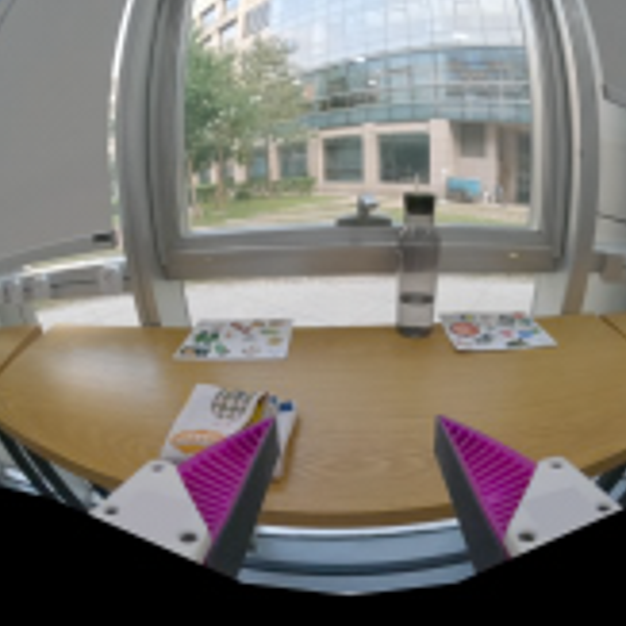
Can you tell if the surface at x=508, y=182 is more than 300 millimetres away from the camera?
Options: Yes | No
Yes
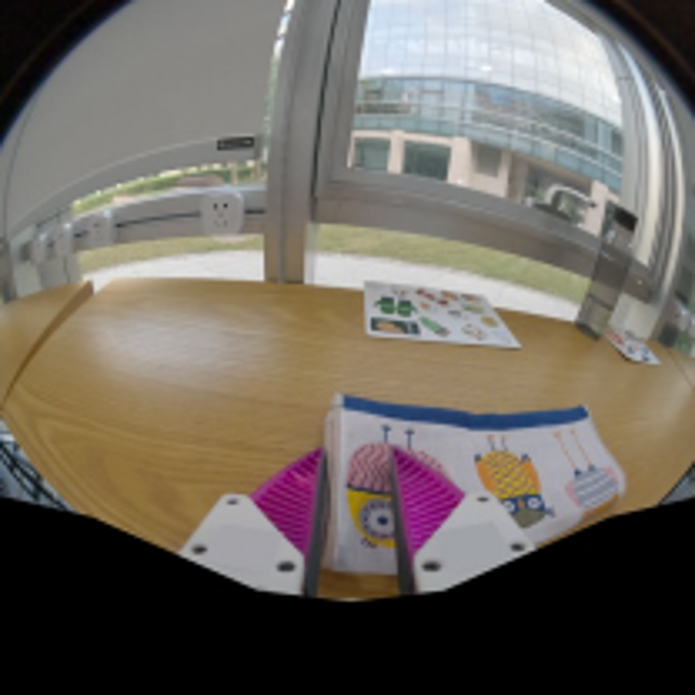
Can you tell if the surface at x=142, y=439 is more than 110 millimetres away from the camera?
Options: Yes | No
Yes
